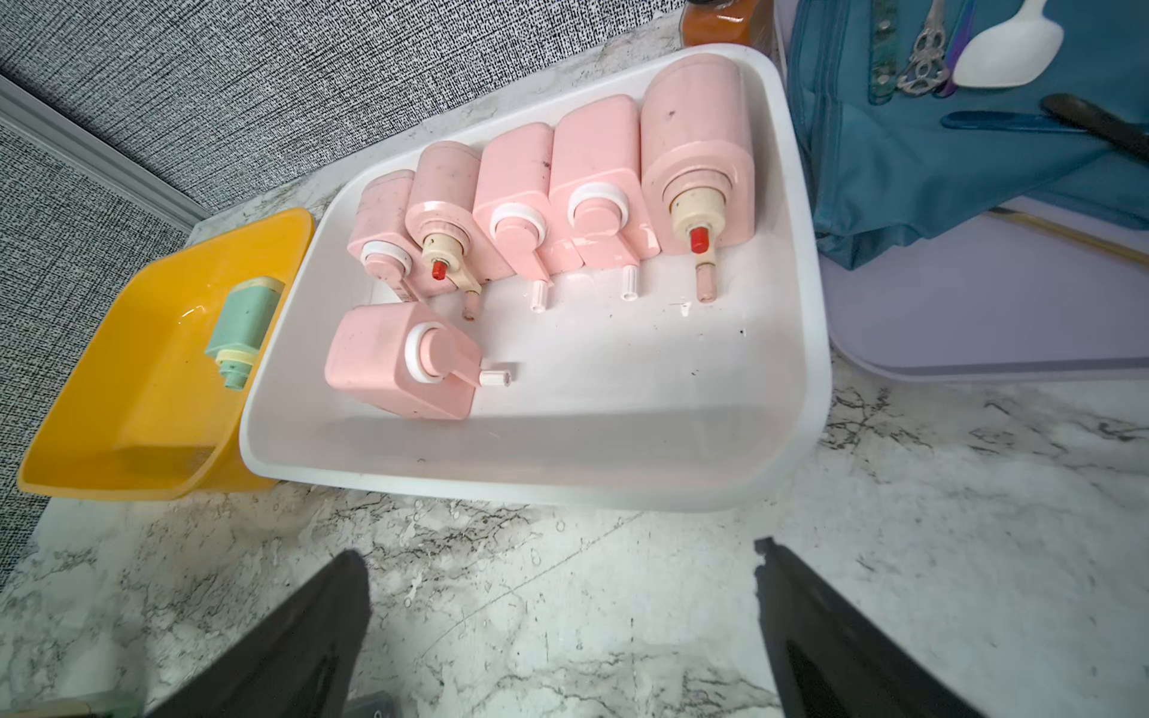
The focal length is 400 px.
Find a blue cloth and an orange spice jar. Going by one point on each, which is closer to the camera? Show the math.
Blue cloth: at (899, 175), depth ≈ 20.0 cm
Orange spice jar: at (708, 28), depth ≈ 23.4 cm
Comparison: 20.0 < 23.4
Closer to the camera: blue cloth
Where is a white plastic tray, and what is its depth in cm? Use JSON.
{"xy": [664, 402], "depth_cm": 23.8}
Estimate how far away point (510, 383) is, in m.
0.29
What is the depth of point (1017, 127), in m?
0.21
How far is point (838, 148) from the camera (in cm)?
22.2
